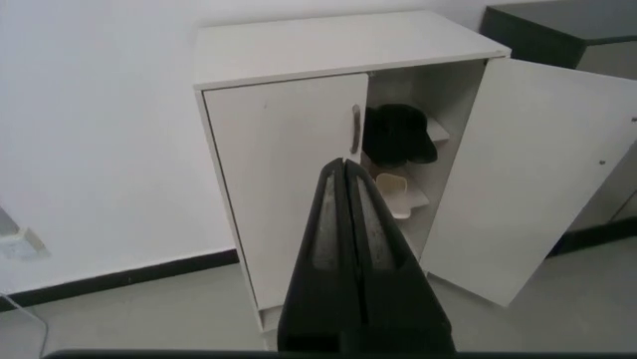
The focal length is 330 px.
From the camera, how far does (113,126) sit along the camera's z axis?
828mm

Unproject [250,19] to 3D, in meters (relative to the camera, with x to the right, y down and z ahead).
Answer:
(-0.153, -0.382, 0.748)

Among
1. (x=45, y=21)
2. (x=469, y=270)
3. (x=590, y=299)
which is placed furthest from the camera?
(x=590, y=299)

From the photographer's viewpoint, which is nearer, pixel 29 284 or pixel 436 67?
pixel 436 67

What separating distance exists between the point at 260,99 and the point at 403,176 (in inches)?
25.86

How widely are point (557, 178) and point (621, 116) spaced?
0.532 feet

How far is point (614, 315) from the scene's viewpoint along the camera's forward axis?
3.771ft

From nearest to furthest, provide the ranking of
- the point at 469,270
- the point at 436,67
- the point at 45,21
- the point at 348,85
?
the point at 348,85
the point at 45,21
the point at 436,67
the point at 469,270

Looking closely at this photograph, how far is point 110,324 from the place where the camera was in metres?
1.111

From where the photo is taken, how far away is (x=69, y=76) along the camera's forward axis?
0.732m

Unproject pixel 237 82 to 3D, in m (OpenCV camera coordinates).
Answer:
(-0.122, -0.158, 0.501)

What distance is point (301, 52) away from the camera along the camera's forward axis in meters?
0.588

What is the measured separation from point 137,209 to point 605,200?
5.179 ft

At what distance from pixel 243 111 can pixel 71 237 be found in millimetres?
863

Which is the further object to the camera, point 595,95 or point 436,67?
point 436,67

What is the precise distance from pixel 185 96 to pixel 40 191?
503 mm

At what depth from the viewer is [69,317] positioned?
1128 mm

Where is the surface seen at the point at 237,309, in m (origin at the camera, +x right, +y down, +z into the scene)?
(-0.281, 0.443, 1.155)

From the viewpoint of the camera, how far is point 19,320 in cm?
112.2

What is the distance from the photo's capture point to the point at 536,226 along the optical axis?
778mm

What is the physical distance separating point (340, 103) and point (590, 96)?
445 mm

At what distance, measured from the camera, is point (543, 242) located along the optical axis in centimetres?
78.9

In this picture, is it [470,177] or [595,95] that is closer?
[595,95]
